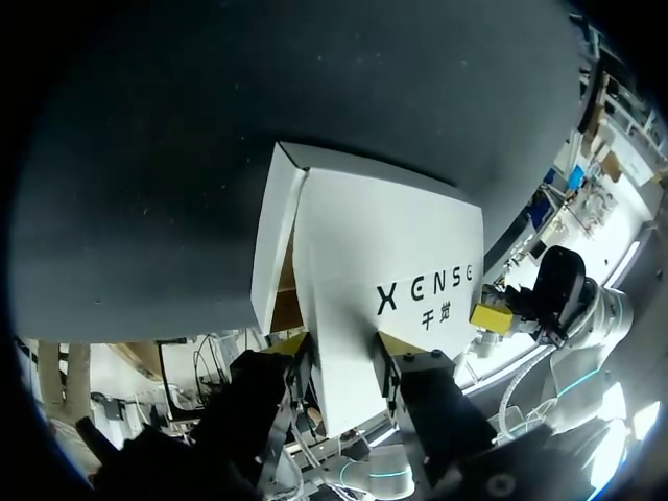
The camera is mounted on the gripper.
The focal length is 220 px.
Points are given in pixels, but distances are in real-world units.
The vector from the point at (x=192, y=206) to the point at (x=495, y=410) has a length of 547 cm.
In this photo, of the point at (x=192, y=206) and the point at (x=363, y=379), the more distant one is the point at (x=363, y=379).
The point at (x=508, y=347) lies at roughly 336 cm from the camera.
The point at (x=495, y=410) is at a depth of 296 cm.
Measured from the camera, the point at (x=368, y=262) is 12 cm away.
In this image, the depth of the point at (x=271, y=209) is roughly 11 cm.
Seen from the camera, the point at (x=382, y=370) lies at a depth of 10 cm.
From the point at (x=508, y=347) to the point at (x=363, y=379) it is 505 cm.
